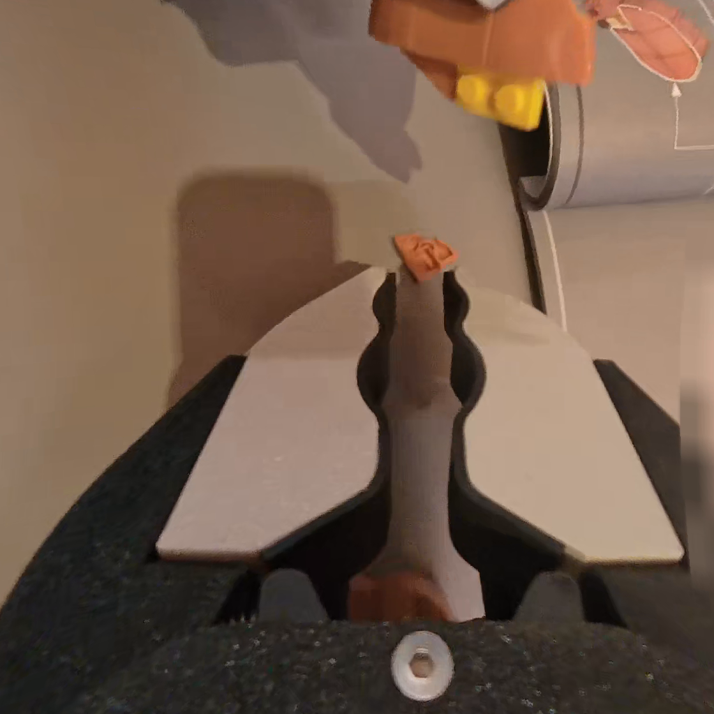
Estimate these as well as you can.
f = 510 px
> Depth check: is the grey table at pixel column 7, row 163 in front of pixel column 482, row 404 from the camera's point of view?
no
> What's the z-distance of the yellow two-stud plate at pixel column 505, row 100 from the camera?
approx. 0.078 m
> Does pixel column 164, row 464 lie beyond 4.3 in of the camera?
no
